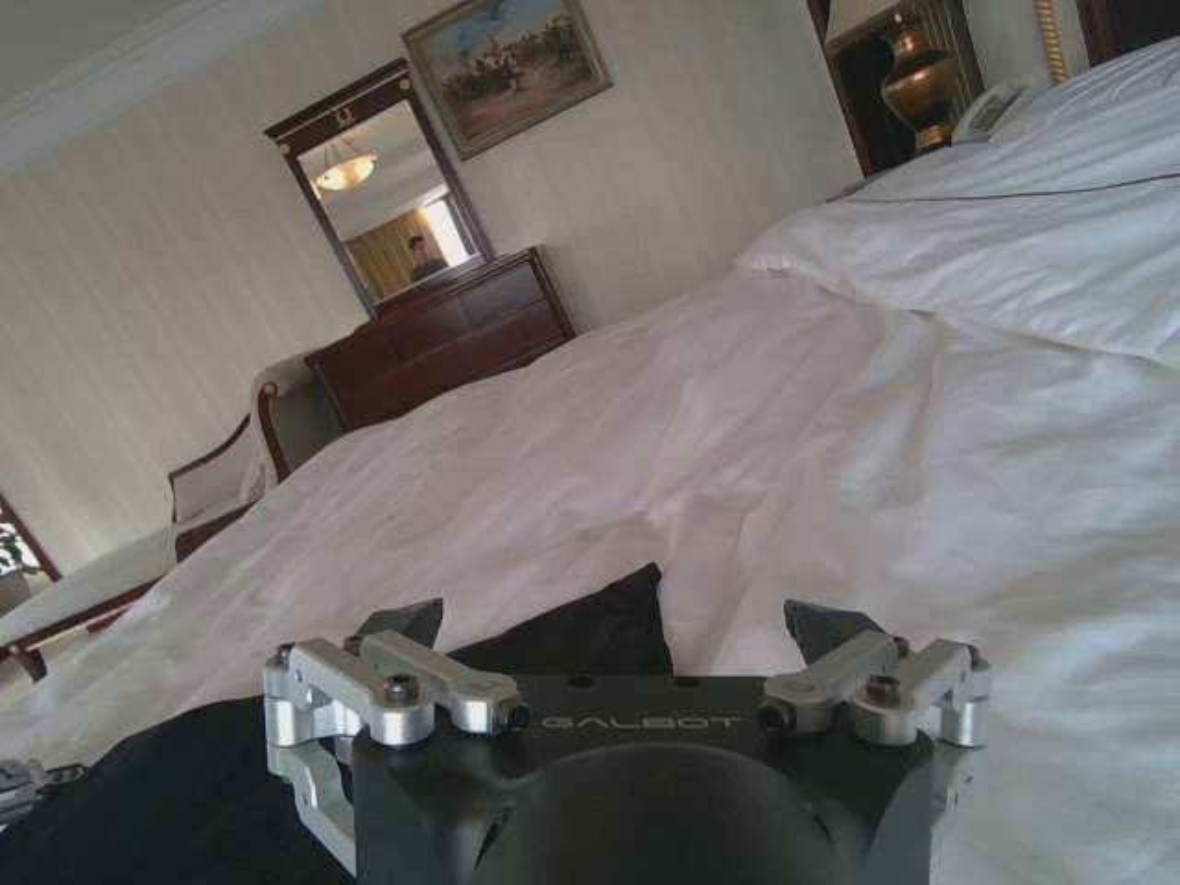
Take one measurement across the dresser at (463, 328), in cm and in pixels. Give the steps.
Actual span ≈ 114.2 cm
Edges: (324, 385), (555, 292)
Apparent span = √((555 − 324)² + (385 − 292)²) = 249 px
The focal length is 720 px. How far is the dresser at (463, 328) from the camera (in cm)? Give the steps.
Distance = focal length × actual span ÷ apparent span = 720 × 114.2 ÷ 249 = 330.2 cm
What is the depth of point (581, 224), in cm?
355.6
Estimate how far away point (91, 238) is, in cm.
357.5
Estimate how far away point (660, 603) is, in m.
0.453
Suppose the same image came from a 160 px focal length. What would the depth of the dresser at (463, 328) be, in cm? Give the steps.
Distance = focal length × actual span ÷ apparent span = 160 × 114.2 ÷ 249 = 73.4 cm
